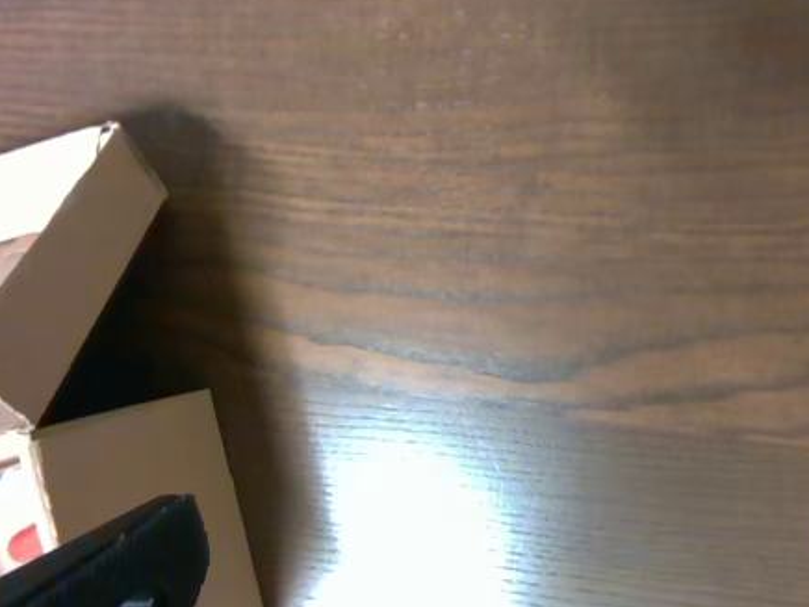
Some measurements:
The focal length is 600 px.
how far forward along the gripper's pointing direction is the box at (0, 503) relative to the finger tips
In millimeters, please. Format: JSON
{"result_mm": 174}

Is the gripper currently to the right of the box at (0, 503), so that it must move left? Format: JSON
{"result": true}

